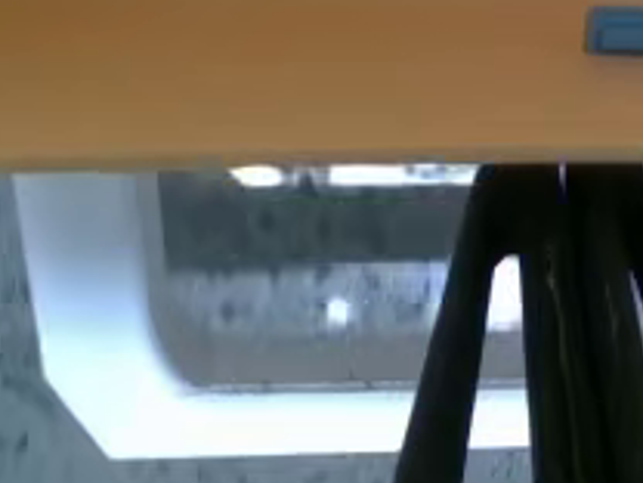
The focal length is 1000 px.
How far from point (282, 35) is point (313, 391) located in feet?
0.252

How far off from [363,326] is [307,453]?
29mm

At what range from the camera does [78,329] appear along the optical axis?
17.9cm

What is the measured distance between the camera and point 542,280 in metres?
0.100

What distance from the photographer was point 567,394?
0.088 metres

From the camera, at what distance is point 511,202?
0.361ft

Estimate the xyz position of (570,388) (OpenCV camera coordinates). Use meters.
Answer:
(0.023, 0.013, 0.089)

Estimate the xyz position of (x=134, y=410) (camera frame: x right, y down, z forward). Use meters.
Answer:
(-0.032, 0.030, 0.185)

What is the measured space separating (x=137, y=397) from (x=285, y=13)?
7.9cm

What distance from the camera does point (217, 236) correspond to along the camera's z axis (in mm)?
174

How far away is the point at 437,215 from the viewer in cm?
17.1

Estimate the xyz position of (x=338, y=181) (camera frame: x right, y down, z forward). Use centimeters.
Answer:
(0.3, -1.0, 16.9)

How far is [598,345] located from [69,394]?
11.8 cm

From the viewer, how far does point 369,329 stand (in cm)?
18.1

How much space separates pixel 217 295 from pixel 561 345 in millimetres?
95

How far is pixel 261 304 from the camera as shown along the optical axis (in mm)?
180

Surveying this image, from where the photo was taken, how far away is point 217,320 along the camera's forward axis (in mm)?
181
